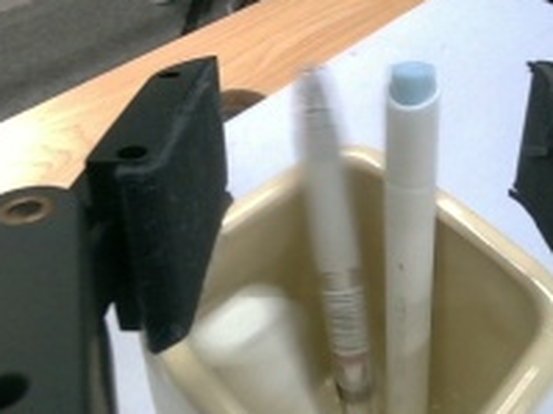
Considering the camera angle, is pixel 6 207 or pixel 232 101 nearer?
pixel 6 207

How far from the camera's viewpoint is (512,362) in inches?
6.13

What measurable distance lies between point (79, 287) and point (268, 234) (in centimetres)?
9.6

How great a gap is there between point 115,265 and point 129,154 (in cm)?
1.5

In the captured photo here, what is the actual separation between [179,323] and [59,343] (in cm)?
3.6

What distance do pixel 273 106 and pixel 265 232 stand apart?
0.191m

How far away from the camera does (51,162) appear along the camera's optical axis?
0.332m

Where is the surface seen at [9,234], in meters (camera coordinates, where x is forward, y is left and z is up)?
(0.075, 0.031, -0.003)

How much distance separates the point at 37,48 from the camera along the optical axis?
4.634 ft

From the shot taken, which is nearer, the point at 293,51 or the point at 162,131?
the point at 162,131

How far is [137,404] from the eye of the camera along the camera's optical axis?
9.01 inches

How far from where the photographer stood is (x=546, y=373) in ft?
0.416

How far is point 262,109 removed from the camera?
336mm

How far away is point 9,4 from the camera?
4.970ft

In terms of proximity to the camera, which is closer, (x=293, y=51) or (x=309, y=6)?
(x=293, y=51)

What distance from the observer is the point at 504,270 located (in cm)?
14.5

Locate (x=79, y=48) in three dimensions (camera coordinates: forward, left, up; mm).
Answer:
(1419, 452, 369)

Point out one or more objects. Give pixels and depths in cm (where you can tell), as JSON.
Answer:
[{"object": "thick white stick", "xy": [259, 357]}, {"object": "blurred white pen", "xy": [326, 193], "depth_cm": 16.0}, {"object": "blue cap", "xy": [412, 84]}, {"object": "cup", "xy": [521, 320], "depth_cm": 14.6}]
